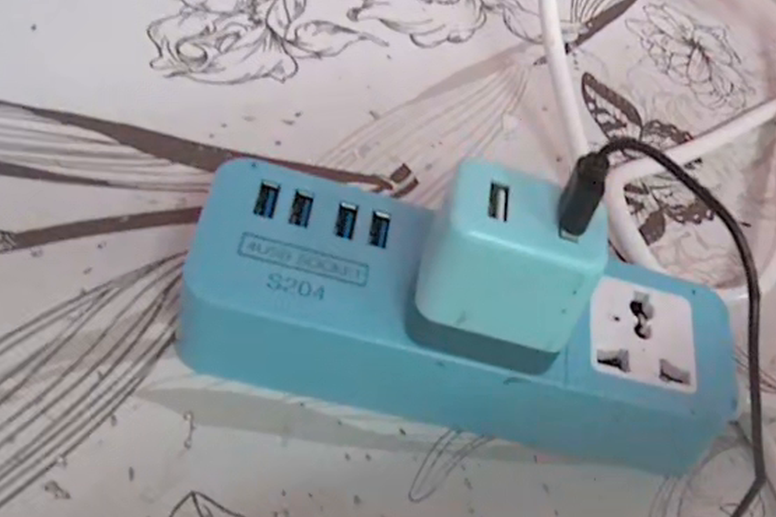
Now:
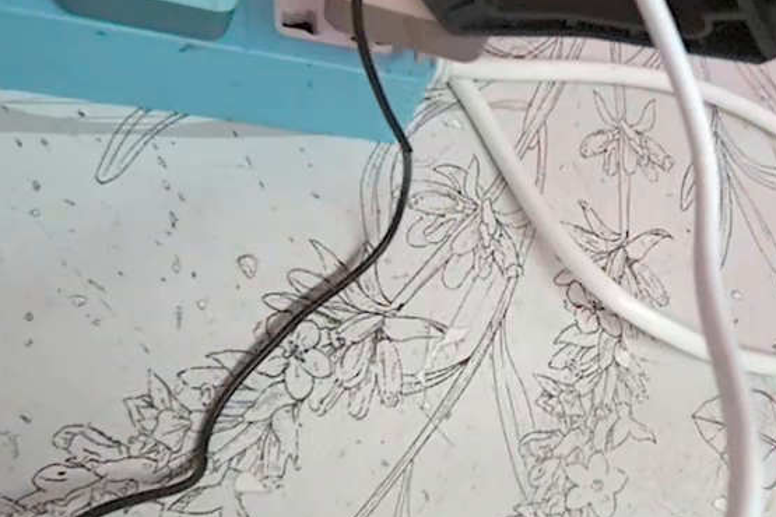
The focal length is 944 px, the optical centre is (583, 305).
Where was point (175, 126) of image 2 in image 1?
[482, 448]
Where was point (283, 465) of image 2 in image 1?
out of view
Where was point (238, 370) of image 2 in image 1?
out of view
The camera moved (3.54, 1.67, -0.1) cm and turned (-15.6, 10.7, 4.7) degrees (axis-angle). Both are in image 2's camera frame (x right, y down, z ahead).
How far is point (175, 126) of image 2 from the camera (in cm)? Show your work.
In image 1: (482, 448)
Lens distortion: small, but non-square pixels can throw off triangulation
Estimated depth ≈ 26.8 cm
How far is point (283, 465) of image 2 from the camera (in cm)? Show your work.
In image 1: out of view, so can't triangulate
Estimated depth ≈ 24.6 cm
